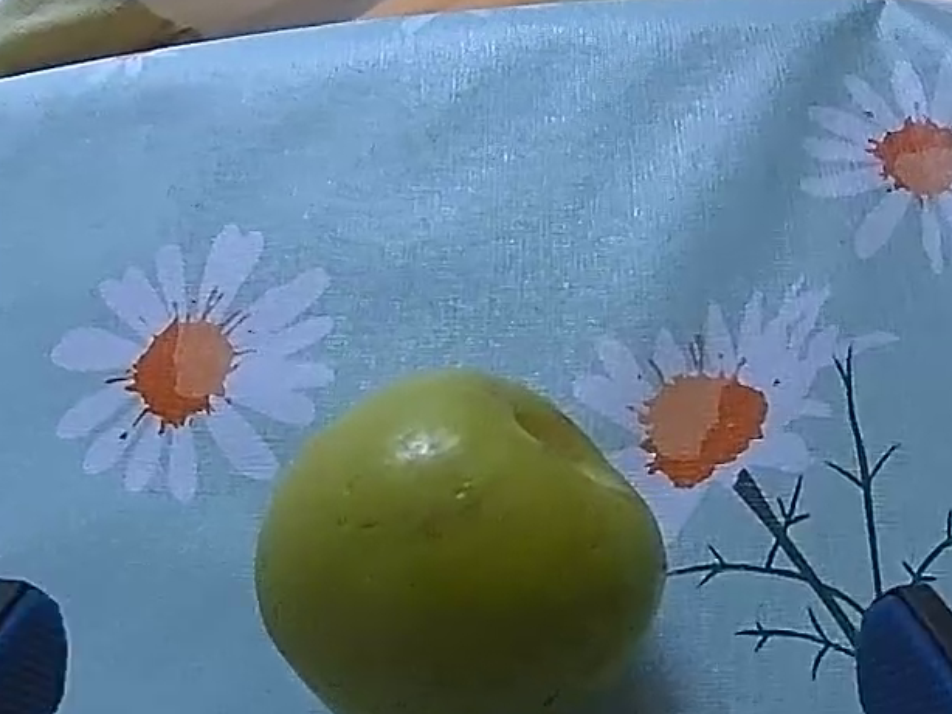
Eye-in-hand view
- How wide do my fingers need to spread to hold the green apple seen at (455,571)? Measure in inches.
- ~1.9 in
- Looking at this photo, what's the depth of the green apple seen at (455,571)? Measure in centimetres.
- ~10.6 cm
